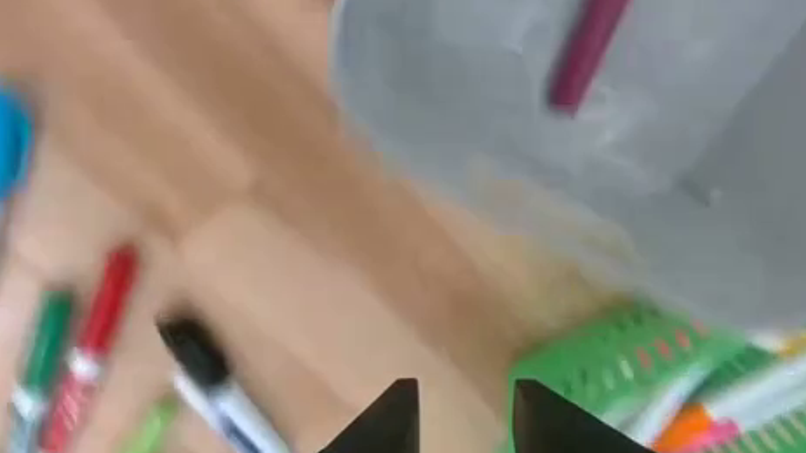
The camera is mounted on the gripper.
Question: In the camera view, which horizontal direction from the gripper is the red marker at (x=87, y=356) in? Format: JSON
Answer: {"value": "left"}

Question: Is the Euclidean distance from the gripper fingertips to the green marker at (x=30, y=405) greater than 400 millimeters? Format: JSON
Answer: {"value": false}

